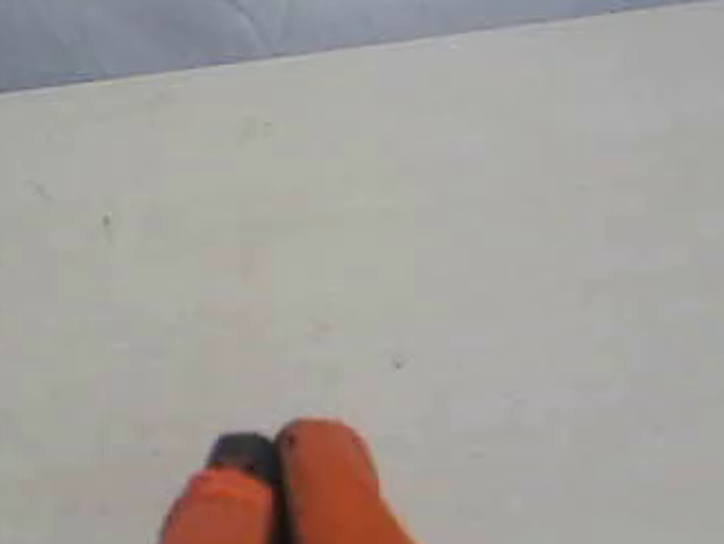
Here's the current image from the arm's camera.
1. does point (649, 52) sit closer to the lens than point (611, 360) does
no
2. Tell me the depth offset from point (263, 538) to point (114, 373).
33.5cm
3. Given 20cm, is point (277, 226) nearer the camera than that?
no
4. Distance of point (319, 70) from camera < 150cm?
yes
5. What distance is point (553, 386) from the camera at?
40.5cm
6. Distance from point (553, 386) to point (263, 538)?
32.3cm
